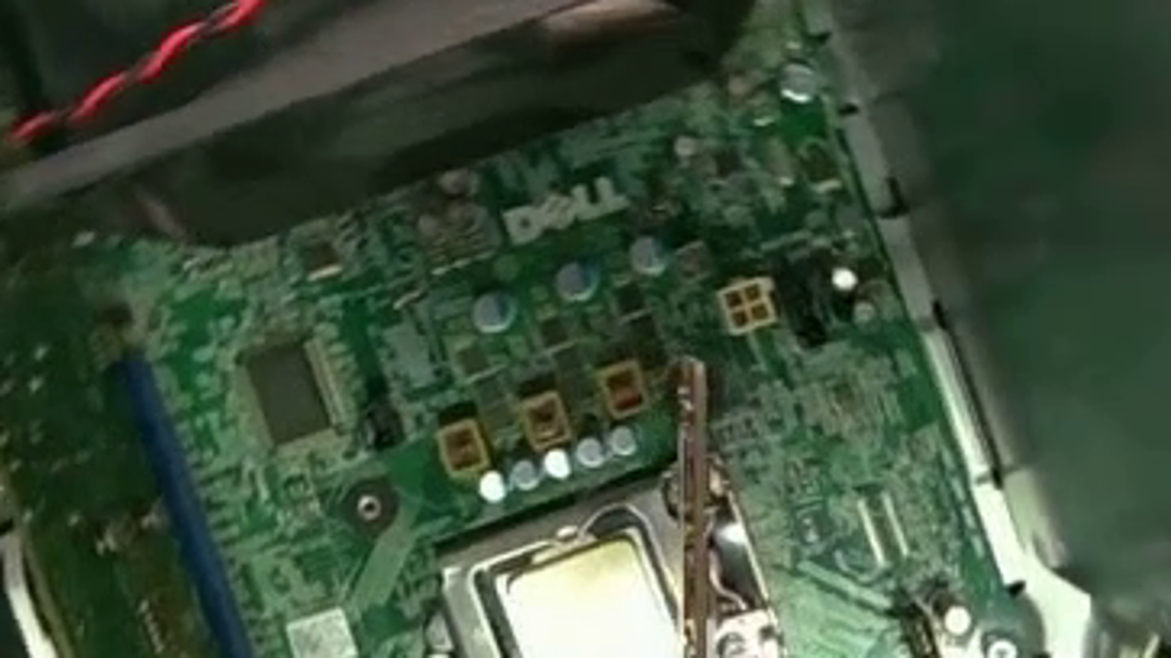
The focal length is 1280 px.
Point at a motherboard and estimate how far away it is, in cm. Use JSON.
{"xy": [327, 540], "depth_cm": 27.8}
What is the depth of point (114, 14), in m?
0.14
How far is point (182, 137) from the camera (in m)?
0.13
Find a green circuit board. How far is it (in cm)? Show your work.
Pixel: (420, 372)
Edge pixels: (38, 576), (897, 297)
Size in pixels = sqrt((897 - 38)^2 + (576 - 297)^2) = 903 px
Physical size: about 17.9 cm
Depth = focal length * physical size / size in pixels = 1280 * 17.9 / 903 = 25.4 cm
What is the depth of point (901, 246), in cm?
29.0
